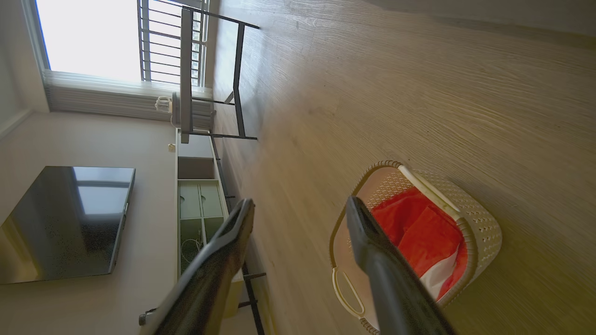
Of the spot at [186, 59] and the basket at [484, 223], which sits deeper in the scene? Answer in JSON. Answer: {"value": "spot at [186, 59]"}
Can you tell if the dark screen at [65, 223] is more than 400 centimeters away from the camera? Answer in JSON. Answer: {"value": false}
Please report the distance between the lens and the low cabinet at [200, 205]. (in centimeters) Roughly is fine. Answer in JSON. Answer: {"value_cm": 169}
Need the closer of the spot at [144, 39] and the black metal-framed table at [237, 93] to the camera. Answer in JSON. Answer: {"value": "black metal-framed table at [237, 93]"}
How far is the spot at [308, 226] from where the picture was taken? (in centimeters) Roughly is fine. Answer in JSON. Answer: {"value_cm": 92}
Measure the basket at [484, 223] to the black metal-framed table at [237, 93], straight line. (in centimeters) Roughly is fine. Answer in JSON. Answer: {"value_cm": 152}
